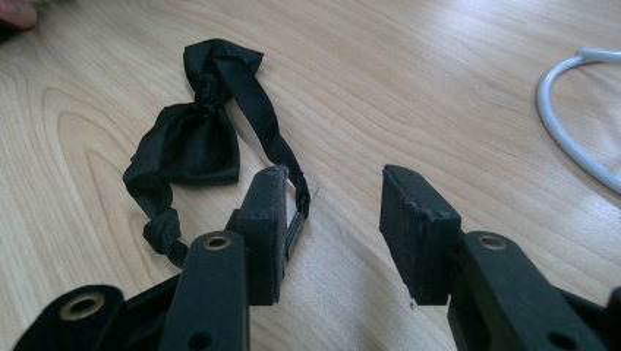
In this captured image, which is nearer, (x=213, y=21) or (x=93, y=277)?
(x=93, y=277)

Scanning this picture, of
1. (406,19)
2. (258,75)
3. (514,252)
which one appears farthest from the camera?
(406,19)

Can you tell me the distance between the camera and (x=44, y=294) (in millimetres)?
112

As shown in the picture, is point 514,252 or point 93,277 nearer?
point 514,252

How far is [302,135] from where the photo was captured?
6.33 inches

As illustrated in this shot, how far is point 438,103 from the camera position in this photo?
0.575 ft

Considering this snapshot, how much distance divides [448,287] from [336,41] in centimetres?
18.4

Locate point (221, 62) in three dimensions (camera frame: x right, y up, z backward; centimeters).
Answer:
(-5.0, 6.4, -18.0)

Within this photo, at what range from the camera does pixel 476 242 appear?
2.67 inches

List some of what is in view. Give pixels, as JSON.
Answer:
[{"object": "black bow tie", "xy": [191, 144]}]

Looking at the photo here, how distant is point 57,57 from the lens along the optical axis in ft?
0.675

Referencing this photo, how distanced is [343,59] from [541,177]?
12.7 cm

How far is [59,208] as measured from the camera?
0.441 feet

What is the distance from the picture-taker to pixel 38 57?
206 millimetres

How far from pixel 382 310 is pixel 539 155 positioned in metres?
0.110

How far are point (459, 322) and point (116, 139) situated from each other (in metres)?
0.166

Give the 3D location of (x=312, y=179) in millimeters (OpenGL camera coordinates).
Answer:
(1, -2, -144)

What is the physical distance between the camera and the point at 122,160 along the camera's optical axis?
0.151 meters
